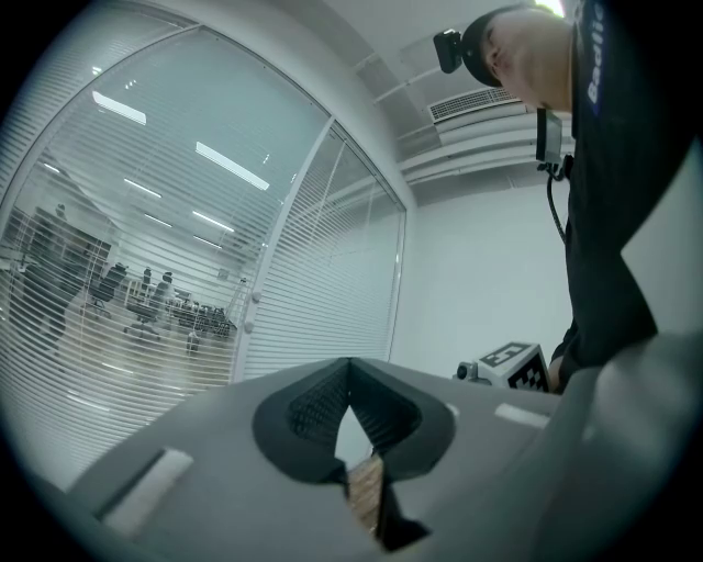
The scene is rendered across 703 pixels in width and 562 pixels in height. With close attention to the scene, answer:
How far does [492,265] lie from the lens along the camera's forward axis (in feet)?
3.584

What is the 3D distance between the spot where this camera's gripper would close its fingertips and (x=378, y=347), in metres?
1.011

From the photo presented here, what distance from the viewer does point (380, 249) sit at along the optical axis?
1.098 meters

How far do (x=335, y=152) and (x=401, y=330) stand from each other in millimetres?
1292

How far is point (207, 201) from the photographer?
0.354 metres

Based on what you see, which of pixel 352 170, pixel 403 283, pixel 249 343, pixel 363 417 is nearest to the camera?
pixel 363 417

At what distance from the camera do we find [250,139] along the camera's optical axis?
1.432 ft

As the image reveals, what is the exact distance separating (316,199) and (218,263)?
0.500m

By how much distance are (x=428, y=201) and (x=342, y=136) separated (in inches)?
48.38

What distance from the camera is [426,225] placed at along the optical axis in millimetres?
1548

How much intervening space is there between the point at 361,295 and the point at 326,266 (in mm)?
294

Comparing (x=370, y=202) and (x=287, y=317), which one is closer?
(x=287, y=317)

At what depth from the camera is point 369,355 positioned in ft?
3.119

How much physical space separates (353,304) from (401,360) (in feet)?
2.343

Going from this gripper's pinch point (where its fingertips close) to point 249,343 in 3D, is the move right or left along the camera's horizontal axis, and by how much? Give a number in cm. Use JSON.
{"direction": "left", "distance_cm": 32.5}

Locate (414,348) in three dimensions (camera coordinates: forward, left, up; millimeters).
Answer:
(1184, -484, -533)

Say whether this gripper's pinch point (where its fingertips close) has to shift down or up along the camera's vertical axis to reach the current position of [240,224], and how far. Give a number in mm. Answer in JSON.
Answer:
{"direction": "up", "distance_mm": 225}

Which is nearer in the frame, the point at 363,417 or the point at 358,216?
the point at 363,417

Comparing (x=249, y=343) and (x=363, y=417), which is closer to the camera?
(x=363, y=417)

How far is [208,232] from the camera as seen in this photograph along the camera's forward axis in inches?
14.32

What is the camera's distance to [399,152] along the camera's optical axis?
1.489 meters

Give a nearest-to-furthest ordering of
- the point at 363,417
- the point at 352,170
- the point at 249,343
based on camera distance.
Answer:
the point at 363,417 → the point at 249,343 → the point at 352,170

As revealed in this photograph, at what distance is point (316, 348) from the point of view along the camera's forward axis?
2.185ft

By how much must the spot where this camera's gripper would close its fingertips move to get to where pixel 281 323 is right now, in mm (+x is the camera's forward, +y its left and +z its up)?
(441, 257, -101)

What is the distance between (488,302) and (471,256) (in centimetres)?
41.0

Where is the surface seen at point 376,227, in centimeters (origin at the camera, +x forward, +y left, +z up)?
(106.9, -16.1, 34.8)

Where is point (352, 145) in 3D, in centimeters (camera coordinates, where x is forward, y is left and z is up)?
(89.3, 0.0, 86.7)
